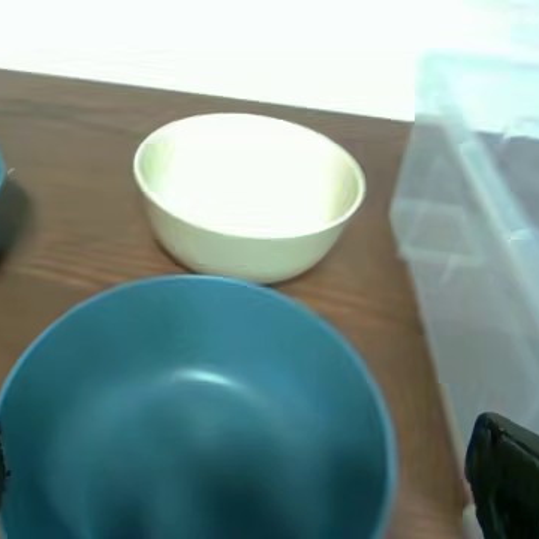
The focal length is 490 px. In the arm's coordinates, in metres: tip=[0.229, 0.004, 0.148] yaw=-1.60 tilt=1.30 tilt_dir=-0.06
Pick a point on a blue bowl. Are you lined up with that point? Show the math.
Blue bowl: pixel (190, 413)
Where the gripper would land if it went straight down: below the picture
Error right in the picture: about -0.002 m
Error up in the picture: about 0.099 m
Picture right, in the arm's axes = (cos(yaw), sin(yaw)) = (cos(-1.60), sin(-1.60)) = (-0.029, -1.000)
Picture up, in the arm's axes = (-sin(yaw), cos(yaw)) = (1.000, -0.029)
Move = error right * picture right + error up * picture up = -0.002 * (-0.029, -1.000) + 0.099 * (1.000, -0.029) = (0.099, -0.001) m
Target = tip + move = (0.229, 0.004) + (0.099, -0.001) = (0.328, 0.003) m
Length of the move = sqrt(0.099^2 + (-0.001)^2) = 0.099 m
Lined up (within 0.02 m)? 0.099 >= 0.02, so no
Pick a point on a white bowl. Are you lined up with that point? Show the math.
White bowl: pixel (250, 184)
Where the gripper would land if it went straight down: below the picture
Error right in the picture: about 0.037 m
Error up in the picture: about 0.326 m
Picture right, in the arm's axes = (cos(yaw), sin(yaw)) = (cos(-1.60), sin(-1.60)) = (-0.029, -1.000)
Picture up, in the arm's axes = (-sin(yaw), cos(yaw)) = (1.000, -0.029)
Move = error right * picture right + error up * picture up = 0.037 * (-0.029, -1.000) + 0.326 * (1.000, -0.029) = (0.325, -0.046) m
Target = tip + move = (0.229, 0.004) + (0.325, -0.046) = (0.554, -0.042) m
Length of the move = sqrt(0.325^2 + (-0.046)^2) = 0.328 m
Lined up (within 0.02 m)? 0.328 >= 0.02, so no
